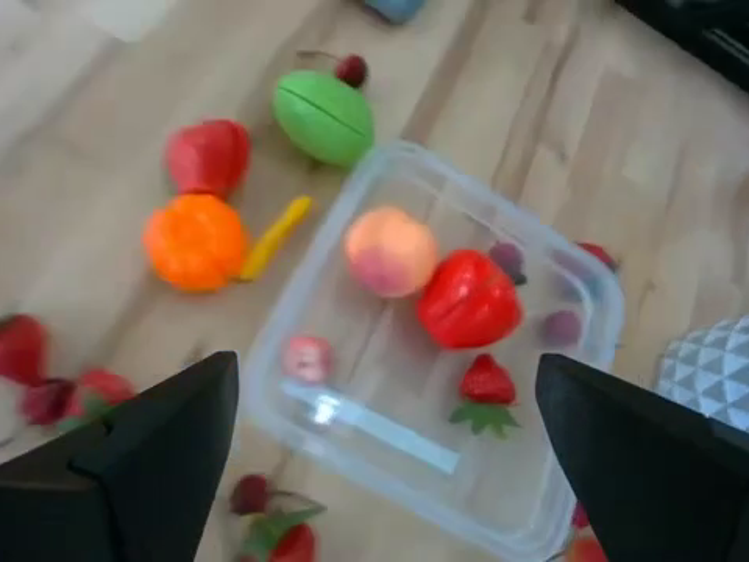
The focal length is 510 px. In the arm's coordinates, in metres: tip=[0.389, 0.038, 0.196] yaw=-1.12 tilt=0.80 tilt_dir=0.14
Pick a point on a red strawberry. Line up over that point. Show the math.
Red strawberry: pixel (487, 387)
Going straight down, the gripper lands at: (284, 437)
Offset right in the picture ≈ 0.121 m
Offset up in the picture ≈ 0.035 m
Picture right, in the arm's axes = (cos(yaw), sin(yaw)) = (cos(-1.12), sin(-1.12)) = (0.436, -0.900)
Picture up, in the arm's axes = (-sin(yaw), cos(yaw)) = (0.900, 0.436)
Move = offset right · picture right + offset up · picture up = 0.121 · (0.436, -0.900) + 0.035 · (0.900, 0.436) = (0.084, -0.094) m
Goal = tip + move = (0.389, 0.038) + (0.084, -0.094) = (0.473, -0.056) m
Distance to move = √(0.084² + (-0.094)²) = 0.126 m
Lined up before moving (within 0.02 m)? 0.126 ≥ 0.02, so no
